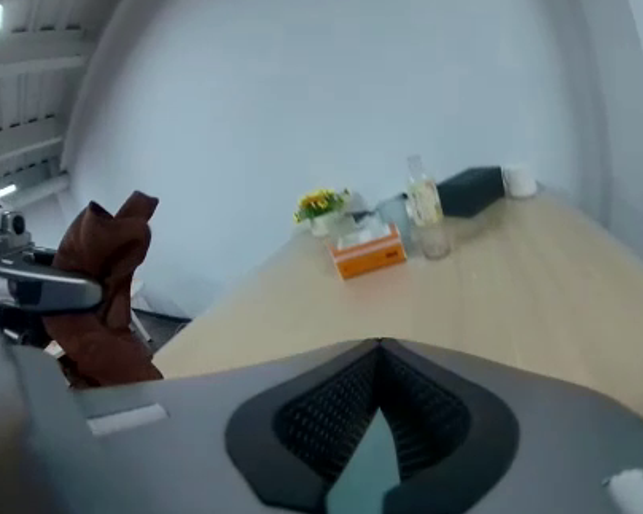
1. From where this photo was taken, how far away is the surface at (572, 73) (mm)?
372 mm, roughly.
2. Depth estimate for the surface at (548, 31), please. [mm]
I'd estimate 343 mm.
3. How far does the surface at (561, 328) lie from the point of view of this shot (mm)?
Looks like 201 mm.
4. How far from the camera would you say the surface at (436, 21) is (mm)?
About 513 mm from the camera.
